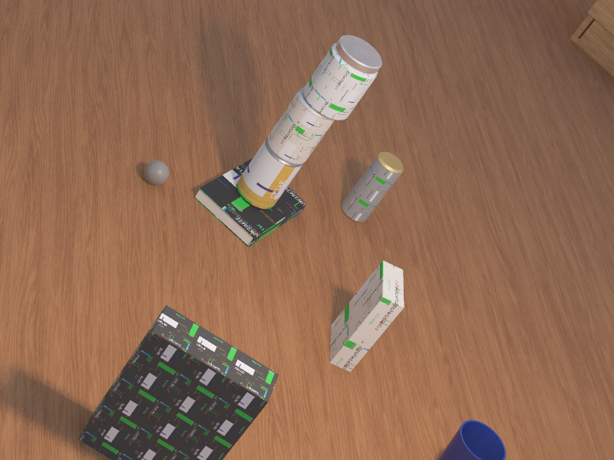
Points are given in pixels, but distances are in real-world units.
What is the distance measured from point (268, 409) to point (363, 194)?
1.841 ft

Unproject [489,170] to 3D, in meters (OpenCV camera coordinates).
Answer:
(0.383, -0.125, 2.815)

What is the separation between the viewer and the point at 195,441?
167.5cm

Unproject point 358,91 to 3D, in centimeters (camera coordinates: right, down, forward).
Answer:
(8.1, -21.6, 208.9)

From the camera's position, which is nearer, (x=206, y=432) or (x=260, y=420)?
(x=206, y=432)

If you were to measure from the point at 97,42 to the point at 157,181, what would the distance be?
0.370 meters

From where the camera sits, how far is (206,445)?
1674mm

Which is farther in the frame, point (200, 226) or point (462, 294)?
point (462, 294)

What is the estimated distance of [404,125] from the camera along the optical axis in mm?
2762

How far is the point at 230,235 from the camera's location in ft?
7.192

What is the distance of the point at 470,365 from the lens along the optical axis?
2284 mm

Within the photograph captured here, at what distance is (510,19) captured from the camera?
3457 mm

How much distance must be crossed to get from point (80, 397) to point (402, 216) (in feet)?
2.991

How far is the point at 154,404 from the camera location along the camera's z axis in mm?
1658

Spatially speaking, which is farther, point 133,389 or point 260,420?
point 260,420

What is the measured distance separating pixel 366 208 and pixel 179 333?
2.716ft

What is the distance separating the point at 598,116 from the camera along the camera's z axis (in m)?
3.308
